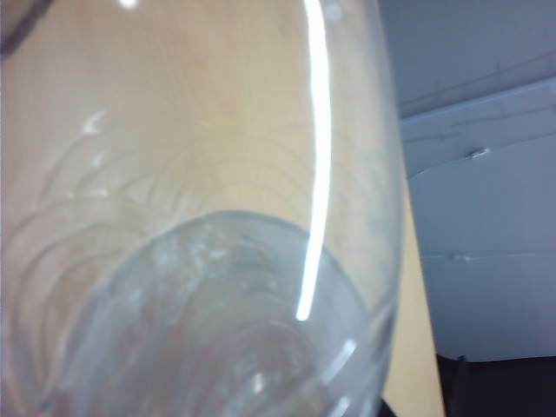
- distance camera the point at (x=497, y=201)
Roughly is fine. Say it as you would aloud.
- One hundred fifty-five centimetres
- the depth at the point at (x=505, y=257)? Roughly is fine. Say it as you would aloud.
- One hundred fifty-five centimetres
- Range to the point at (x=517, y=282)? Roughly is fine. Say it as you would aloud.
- One hundred fifty-three centimetres
